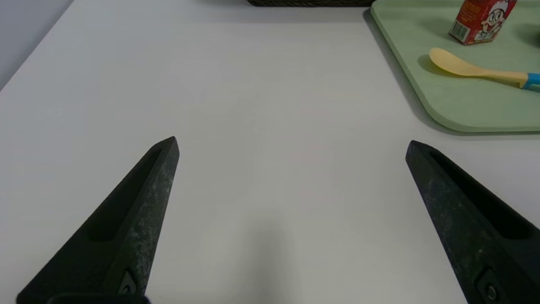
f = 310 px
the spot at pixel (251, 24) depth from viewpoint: 41.4cm.
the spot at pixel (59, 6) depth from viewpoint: 41.9cm.
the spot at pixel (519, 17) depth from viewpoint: 44.3cm.
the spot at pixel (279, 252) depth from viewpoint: 20.7cm.
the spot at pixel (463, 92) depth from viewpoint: 32.5cm.
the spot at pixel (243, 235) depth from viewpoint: 21.4cm.
